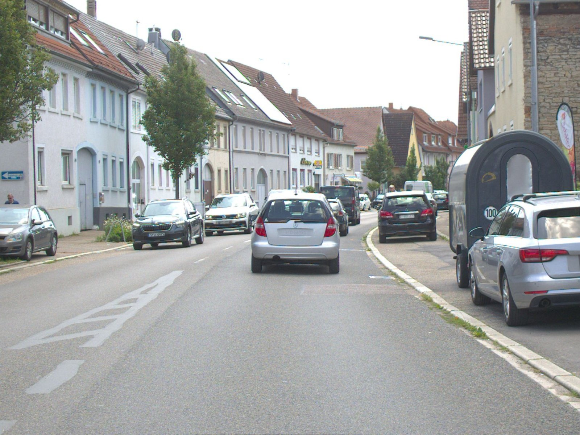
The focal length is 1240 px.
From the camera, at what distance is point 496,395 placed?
30.6 ft

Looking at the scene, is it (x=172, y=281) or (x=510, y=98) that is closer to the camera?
(x=172, y=281)

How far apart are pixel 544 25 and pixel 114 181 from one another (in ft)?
84.0

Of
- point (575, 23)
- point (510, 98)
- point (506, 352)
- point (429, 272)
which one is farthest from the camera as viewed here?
point (510, 98)

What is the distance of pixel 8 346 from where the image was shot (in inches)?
497

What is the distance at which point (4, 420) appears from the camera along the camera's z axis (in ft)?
27.5

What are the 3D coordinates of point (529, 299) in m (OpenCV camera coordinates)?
(2.63, 0.90, 13.68)

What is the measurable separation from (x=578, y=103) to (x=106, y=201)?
25.5 metres

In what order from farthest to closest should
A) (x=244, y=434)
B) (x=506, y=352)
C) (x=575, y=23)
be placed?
(x=575, y=23)
(x=506, y=352)
(x=244, y=434)

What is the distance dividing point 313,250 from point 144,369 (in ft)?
43.2

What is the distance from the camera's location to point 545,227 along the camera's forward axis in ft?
44.3

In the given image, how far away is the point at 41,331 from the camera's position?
45.6 feet

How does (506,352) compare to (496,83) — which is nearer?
(506,352)

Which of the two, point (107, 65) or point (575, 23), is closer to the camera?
point (575, 23)

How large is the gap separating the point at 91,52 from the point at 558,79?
66.2 feet

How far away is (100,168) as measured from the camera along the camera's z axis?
170ft

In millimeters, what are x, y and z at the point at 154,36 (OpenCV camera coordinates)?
(-8480, -11226, 77548)

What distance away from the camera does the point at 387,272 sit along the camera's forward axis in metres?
23.9

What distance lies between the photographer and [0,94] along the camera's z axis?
28.4 m

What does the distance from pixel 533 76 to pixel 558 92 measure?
2.88ft

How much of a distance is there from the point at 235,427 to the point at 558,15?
1226 inches

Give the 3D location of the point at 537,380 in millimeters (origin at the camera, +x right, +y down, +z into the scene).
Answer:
(2012, 1313, 10134)

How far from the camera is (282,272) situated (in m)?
23.4
